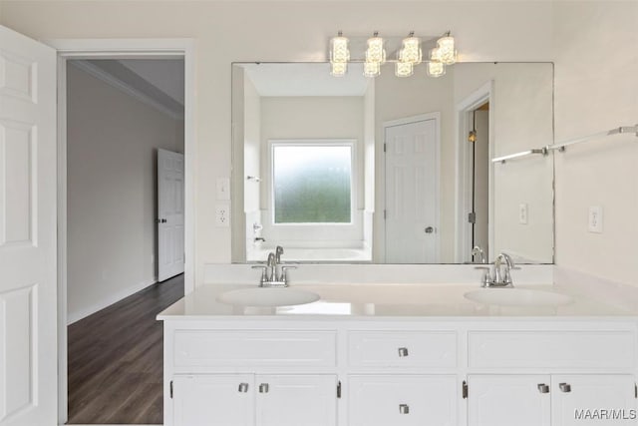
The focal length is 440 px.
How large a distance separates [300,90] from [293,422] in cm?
154

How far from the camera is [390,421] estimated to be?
163cm

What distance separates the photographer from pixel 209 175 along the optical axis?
88.3 inches

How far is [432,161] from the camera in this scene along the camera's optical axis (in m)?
2.29

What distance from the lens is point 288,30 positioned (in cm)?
223

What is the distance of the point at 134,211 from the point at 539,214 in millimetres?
4904

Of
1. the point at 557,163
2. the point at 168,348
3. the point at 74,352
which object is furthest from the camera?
the point at 74,352

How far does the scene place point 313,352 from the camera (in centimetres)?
164

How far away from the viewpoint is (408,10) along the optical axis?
7.30ft

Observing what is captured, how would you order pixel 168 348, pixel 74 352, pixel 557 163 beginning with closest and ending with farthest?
pixel 168 348, pixel 557 163, pixel 74 352

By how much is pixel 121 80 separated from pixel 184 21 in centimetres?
330

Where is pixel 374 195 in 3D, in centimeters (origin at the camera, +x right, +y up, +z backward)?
(29, 9, -230)

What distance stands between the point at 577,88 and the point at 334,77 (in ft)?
3.72

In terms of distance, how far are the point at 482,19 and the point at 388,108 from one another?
25.1 inches

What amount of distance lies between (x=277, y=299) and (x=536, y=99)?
1.64 metres

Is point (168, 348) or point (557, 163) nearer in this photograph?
point (168, 348)

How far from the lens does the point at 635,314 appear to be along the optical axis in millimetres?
1616

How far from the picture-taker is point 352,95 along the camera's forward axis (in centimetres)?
227

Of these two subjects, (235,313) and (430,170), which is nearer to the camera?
(235,313)

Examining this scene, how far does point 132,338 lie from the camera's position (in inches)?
151

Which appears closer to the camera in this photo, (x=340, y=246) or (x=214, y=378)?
(x=214, y=378)

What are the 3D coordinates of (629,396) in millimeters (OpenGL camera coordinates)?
(1136, -671, -1615)

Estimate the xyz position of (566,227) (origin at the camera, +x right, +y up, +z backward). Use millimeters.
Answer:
(1192, -72, -2125)
